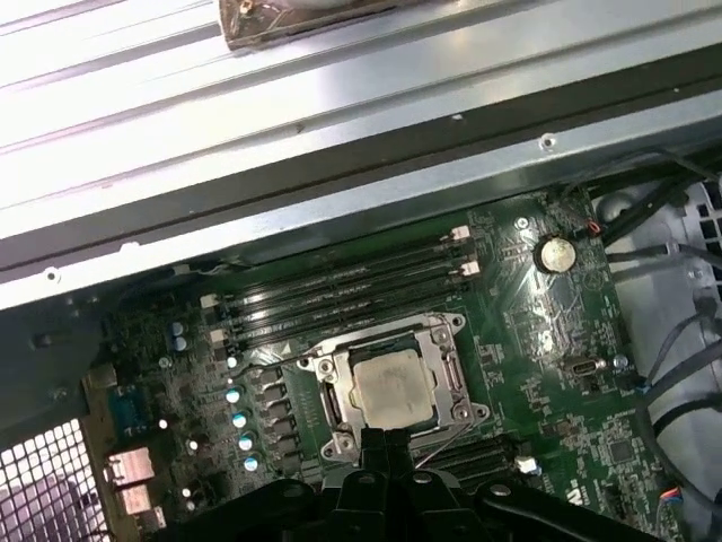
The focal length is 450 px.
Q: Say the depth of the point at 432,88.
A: It's about 29.2 cm away.
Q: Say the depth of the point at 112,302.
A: It's about 23.2 cm away.
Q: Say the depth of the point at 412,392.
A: It's about 25.8 cm away.
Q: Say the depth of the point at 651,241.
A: It's about 28.0 cm away.
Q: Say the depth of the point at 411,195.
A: It's about 11.9 cm away.
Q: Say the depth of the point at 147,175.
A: It's about 29.5 cm away.
